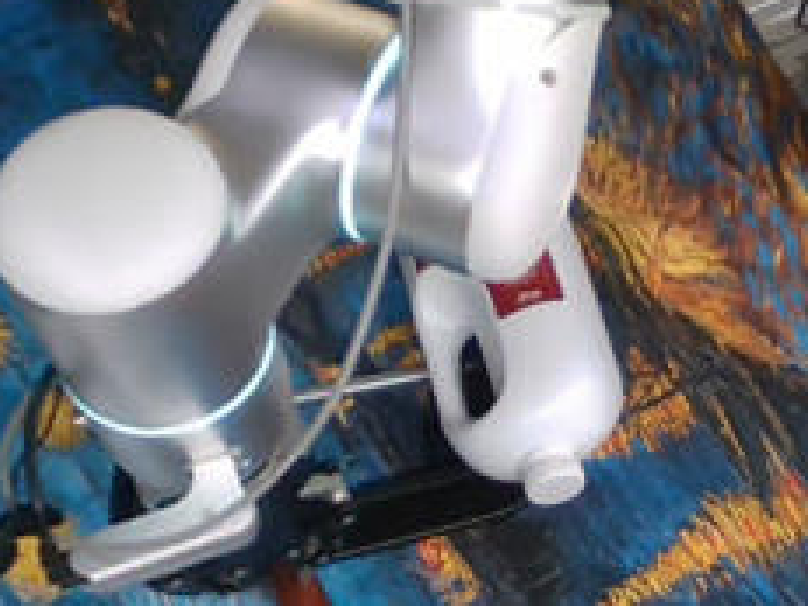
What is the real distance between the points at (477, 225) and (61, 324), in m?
0.175
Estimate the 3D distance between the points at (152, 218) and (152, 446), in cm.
16.2
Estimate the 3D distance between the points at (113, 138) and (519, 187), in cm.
16.7
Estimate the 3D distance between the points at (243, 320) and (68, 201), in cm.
11.1
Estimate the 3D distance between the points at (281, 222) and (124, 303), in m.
0.084
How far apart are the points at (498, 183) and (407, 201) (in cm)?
4.2
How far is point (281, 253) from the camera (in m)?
0.688
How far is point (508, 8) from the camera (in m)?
0.660
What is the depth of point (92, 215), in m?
0.595
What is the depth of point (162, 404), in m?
0.695
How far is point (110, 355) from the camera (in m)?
0.651
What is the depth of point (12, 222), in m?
0.597
